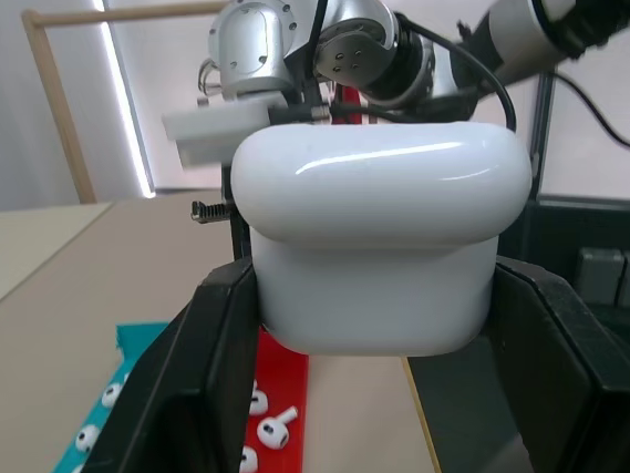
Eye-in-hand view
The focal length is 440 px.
In the real scene, the case at pixel column 378, row 240 and the surface at column 351, row 236 are separated by 5 millimeters, point to point.
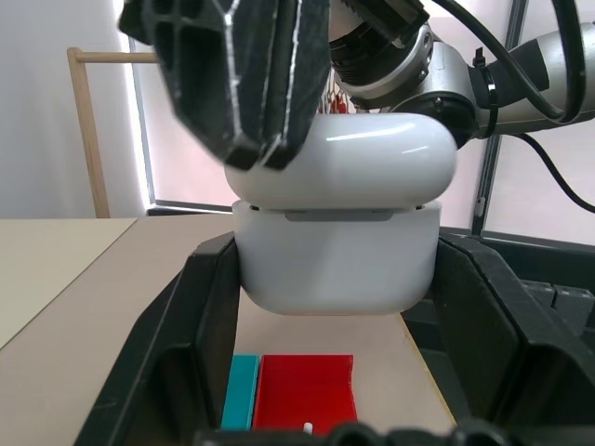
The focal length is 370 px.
In the real scene, the surface at column 341, row 39 and the glossy white pebble-shaped plastic case at pixel column 342, row 223 are separated by 177 millimeters, point to point.
